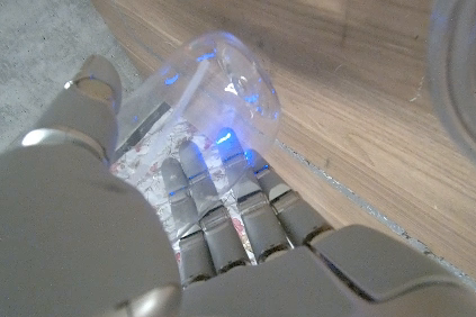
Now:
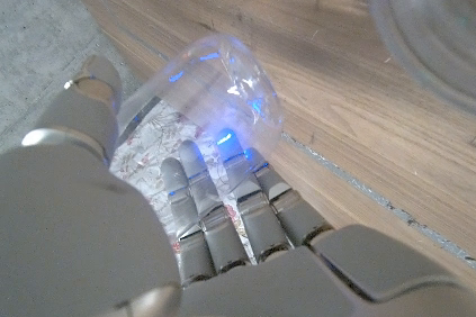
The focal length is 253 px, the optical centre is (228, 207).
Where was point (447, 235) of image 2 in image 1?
[465, 269]
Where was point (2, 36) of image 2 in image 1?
[22, 46]
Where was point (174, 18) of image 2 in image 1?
[193, 38]
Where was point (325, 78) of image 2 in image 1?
[346, 108]
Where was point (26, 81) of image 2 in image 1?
[42, 89]
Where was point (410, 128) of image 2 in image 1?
[432, 165]
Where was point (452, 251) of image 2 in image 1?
[470, 285]
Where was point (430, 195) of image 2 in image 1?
[449, 229]
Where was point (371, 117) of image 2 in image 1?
[392, 150]
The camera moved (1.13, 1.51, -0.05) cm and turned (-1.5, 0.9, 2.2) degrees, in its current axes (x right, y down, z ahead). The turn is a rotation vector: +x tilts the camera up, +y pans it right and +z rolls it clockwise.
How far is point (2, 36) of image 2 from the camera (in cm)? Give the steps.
Same point in image 1: (22, 46)
Lens distortion: small, but non-square pixels can throw off triangulation
Estimated depth ≈ 64.1 cm
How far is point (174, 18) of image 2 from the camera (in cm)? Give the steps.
Same point in image 1: (193, 38)
Lens distortion: small, but non-square pixels can throw off triangulation
Estimated depth ≈ 35.4 cm
